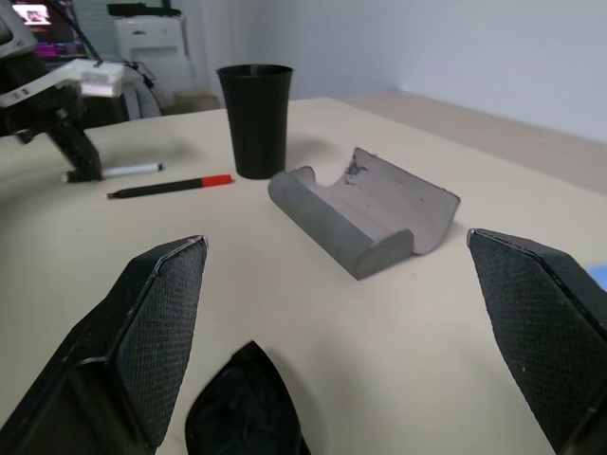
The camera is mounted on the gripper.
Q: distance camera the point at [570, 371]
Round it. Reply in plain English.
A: Somewhere near 6 centimetres.
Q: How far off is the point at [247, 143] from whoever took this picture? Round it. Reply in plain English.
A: That's 40 centimetres.
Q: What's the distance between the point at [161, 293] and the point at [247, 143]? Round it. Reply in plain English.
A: It comes to 35 centimetres.
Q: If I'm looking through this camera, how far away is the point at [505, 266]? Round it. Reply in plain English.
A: 8 centimetres.
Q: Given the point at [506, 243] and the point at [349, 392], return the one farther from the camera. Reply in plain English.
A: The point at [349, 392] is farther.
